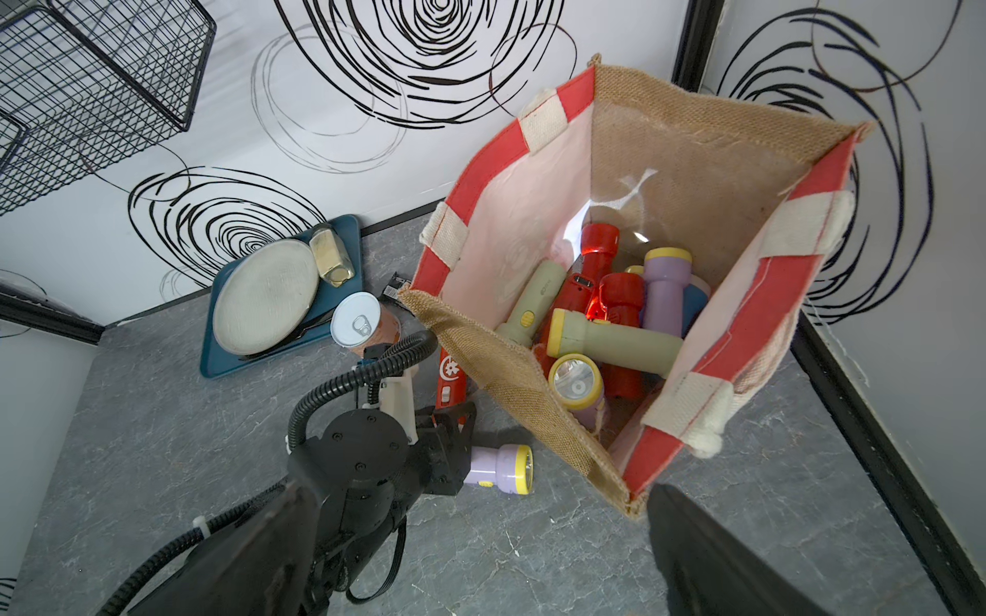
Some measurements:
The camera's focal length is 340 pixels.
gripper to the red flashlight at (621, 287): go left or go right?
right
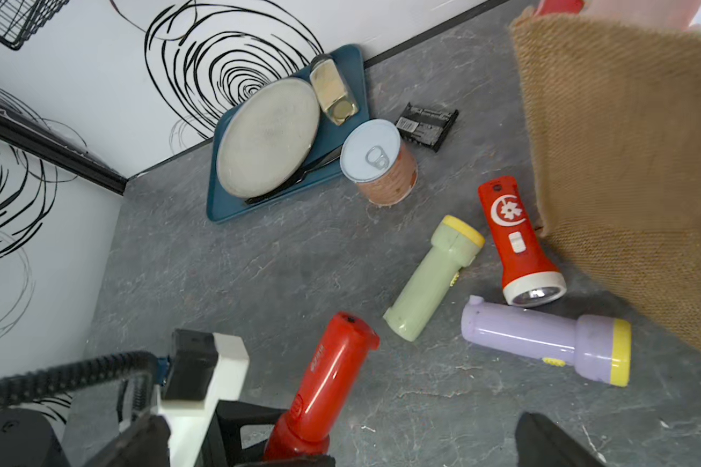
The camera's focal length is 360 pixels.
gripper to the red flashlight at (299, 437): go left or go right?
left
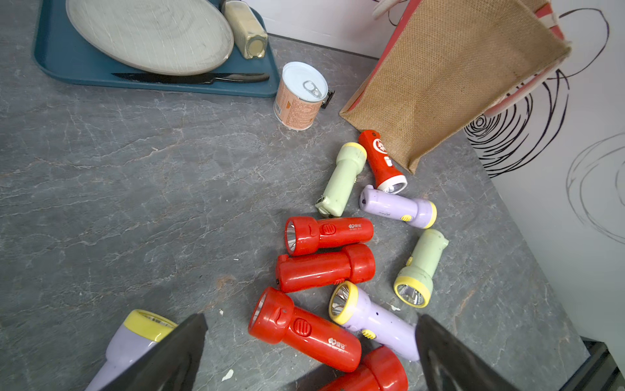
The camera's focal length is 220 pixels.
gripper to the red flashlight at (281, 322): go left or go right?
left
